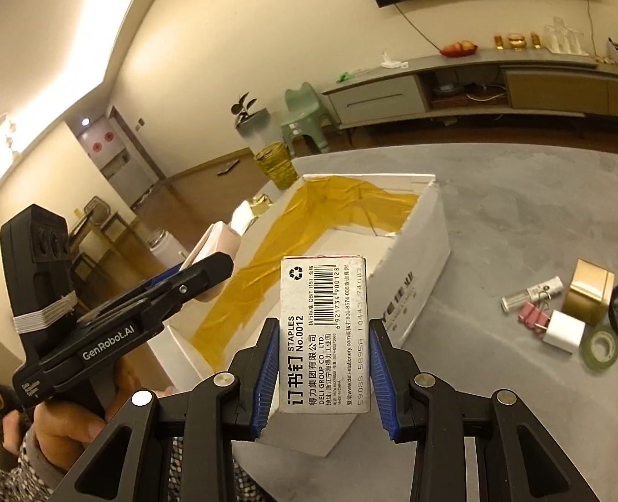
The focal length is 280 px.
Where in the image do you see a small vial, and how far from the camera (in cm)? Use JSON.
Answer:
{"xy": [530, 295], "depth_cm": 23.3}

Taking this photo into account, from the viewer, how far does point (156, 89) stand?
9.640 ft

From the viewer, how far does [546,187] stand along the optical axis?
0.318m

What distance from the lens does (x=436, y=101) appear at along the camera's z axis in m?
1.300

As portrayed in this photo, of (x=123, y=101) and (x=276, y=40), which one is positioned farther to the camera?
(x=123, y=101)

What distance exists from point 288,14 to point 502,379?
230.5cm

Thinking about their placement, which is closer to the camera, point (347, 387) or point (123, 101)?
point (347, 387)

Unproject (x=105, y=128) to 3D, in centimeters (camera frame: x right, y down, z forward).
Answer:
(-420.1, -250.8, 421.2)

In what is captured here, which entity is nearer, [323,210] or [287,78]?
[323,210]

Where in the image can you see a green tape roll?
(602,348)

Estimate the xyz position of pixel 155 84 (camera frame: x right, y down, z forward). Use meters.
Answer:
(-2.088, -2.232, 2.875)

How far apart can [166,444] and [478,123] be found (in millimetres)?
1836

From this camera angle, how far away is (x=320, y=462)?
0.235m

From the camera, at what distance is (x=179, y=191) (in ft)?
12.031

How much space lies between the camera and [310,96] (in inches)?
74.76

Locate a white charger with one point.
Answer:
(564,332)

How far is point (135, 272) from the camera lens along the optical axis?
246.4 cm

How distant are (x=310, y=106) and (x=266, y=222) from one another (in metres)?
1.867

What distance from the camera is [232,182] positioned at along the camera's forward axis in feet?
8.550

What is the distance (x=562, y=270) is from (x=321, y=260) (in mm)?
317

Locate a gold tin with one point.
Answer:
[590, 291]
